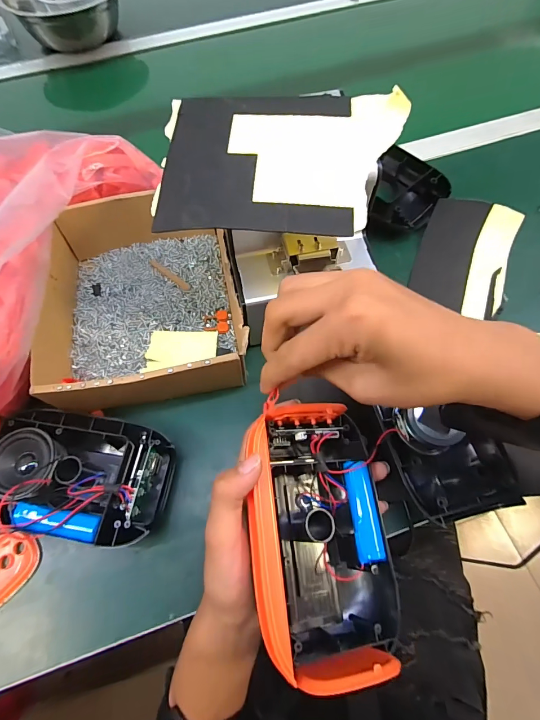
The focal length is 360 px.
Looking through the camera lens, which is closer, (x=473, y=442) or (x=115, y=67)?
(x=473, y=442)

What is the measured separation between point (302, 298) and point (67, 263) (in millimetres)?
307

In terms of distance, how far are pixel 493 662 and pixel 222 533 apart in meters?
1.24

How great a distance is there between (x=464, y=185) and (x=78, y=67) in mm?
752

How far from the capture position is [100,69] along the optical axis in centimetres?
71.7

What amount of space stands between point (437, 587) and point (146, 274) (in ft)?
1.73

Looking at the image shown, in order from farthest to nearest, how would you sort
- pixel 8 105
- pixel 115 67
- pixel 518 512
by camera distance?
pixel 518 512 > pixel 8 105 > pixel 115 67

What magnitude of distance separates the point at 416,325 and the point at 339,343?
4.1cm

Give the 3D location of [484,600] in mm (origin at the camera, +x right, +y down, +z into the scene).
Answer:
(602, 675, 1058)

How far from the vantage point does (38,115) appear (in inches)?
35.34

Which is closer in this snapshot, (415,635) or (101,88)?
(415,635)

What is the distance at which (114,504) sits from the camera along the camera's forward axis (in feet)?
0.92

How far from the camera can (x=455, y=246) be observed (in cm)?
44.2

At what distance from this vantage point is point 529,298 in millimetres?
402

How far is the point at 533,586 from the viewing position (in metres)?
0.96

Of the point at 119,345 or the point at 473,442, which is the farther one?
the point at 119,345

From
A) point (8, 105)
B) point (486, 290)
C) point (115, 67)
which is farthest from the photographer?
point (8, 105)

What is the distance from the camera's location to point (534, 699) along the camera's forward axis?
3.129ft

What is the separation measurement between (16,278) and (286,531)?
11.69 inches

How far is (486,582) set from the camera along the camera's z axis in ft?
3.47

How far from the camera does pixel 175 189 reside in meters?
0.28

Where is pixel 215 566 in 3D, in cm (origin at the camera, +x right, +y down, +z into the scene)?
(-3.5, 13.1, 23.3)

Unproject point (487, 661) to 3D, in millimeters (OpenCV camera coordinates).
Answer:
(590, 817, 1025)
